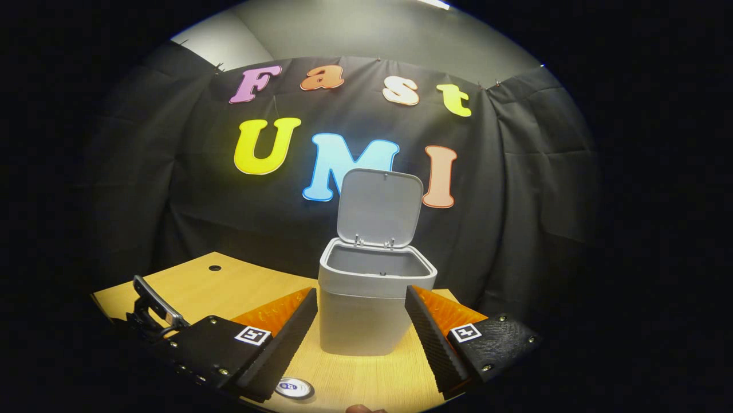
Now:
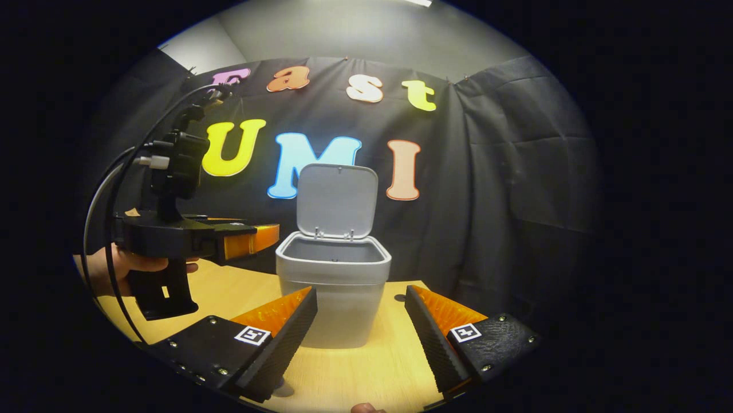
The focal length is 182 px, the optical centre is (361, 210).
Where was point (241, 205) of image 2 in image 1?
[275, 205]
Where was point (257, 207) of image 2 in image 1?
[291, 209]
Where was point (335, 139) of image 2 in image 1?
[373, 142]
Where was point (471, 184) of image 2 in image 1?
[504, 194]
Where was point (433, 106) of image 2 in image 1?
[468, 112]
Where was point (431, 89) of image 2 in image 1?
[465, 94]
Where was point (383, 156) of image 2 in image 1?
[420, 161]
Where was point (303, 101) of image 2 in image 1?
[338, 101]
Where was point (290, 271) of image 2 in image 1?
[331, 281]
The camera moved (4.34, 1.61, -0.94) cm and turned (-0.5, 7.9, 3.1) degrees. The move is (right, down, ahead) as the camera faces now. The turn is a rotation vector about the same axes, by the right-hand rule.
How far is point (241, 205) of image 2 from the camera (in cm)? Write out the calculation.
In image 1: (275, 205)
Lens distortion: too large to triangulate
Estimated depth ≈ 61.9 cm
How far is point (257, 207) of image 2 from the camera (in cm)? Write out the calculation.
In image 1: (291, 209)
Lens distortion: too large to triangulate
Estimated depth ≈ 63.5 cm
